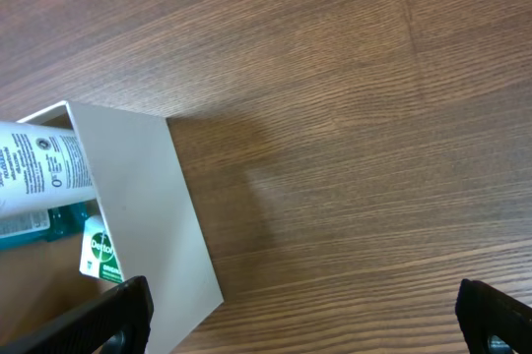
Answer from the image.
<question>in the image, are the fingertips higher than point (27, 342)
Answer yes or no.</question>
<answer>Yes.</answer>
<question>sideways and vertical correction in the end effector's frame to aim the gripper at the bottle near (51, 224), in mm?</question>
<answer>241 millimetres to the left, then 91 millimetres down.</answer>
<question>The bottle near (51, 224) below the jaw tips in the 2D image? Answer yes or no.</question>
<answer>No.</answer>
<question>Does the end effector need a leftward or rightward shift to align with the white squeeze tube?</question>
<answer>Left.</answer>
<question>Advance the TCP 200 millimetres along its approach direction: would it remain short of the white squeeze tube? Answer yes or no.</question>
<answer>No.</answer>
